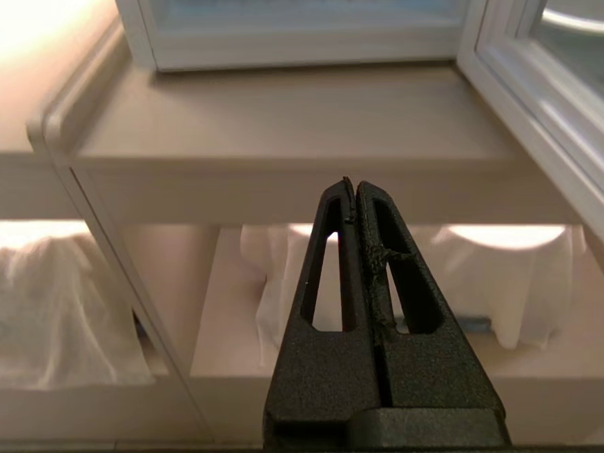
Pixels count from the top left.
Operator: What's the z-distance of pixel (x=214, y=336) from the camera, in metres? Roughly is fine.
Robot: The depth is 0.84 metres.
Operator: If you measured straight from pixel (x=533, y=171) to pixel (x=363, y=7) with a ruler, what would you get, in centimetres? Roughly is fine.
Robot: Just about 26 centimetres.
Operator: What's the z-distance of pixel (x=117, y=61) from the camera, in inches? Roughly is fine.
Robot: It's 20 inches away.
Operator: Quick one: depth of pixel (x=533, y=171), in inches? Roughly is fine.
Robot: About 16 inches from the camera.
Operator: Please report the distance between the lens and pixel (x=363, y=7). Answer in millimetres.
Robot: The camera is 491 millimetres from pixel (x=363, y=7).
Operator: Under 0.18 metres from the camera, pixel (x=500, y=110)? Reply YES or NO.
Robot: NO.
